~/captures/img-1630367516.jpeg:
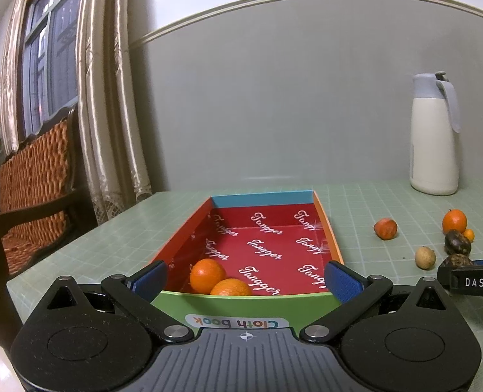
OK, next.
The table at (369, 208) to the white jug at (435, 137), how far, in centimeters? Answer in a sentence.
The distance is about 22.2 cm.
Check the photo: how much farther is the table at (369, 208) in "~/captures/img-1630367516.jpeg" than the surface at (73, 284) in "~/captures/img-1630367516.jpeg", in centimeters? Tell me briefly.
Around 32.9 cm deeper.
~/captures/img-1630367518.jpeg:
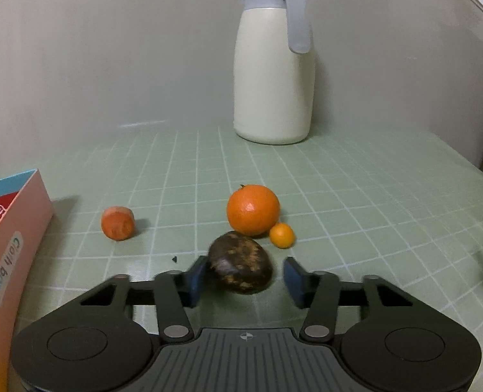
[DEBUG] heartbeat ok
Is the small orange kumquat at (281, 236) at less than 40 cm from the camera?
Yes.
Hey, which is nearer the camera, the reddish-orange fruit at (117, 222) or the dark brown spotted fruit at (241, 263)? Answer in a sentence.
The dark brown spotted fruit is nearer the lens.
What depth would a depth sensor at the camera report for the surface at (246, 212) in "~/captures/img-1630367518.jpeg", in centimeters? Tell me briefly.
Roughly 17.6 cm from the viewpoint.
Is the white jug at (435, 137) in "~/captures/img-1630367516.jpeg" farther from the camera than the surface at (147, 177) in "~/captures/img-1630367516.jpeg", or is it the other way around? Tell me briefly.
Probably the surface at (147, 177) in "~/captures/img-1630367516.jpeg".
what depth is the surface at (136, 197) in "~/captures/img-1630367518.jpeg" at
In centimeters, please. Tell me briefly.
Roughly 24.7 cm from the viewpoint.
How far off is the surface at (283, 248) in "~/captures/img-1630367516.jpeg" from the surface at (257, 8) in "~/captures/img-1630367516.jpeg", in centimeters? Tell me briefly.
Straight line: 64.0 cm.
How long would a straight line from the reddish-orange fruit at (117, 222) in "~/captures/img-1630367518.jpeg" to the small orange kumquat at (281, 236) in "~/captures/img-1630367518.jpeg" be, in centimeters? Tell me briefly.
Close to 13.3 cm.
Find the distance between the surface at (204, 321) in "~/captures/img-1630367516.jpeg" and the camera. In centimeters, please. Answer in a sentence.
The depth is 16.4 cm.
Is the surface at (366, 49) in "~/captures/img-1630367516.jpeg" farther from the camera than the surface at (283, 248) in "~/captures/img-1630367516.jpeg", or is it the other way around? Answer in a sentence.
The surface at (366, 49) in "~/captures/img-1630367516.jpeg" is further away.
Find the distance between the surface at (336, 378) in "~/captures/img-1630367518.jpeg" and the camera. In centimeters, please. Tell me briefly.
Close to 4.0 cm.
